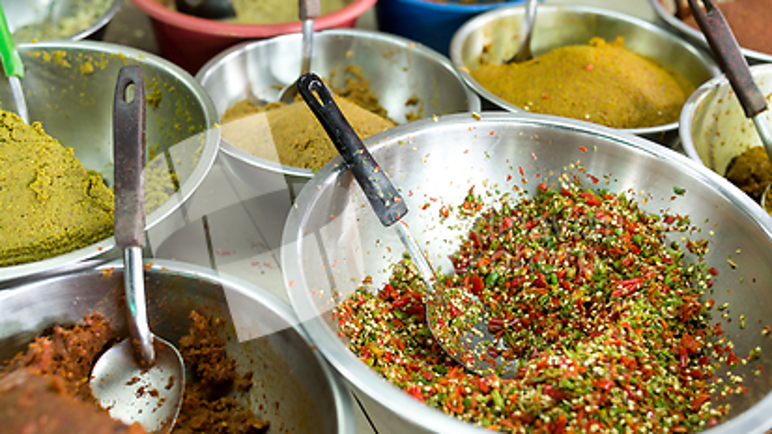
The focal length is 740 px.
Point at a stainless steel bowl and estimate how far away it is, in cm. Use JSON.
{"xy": [331, 60], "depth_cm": 75.6}
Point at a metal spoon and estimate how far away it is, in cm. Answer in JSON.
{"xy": [142, 354], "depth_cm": 50.7}
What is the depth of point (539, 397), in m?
0.475
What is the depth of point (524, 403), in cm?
47.6
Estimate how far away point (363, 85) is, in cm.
75.7
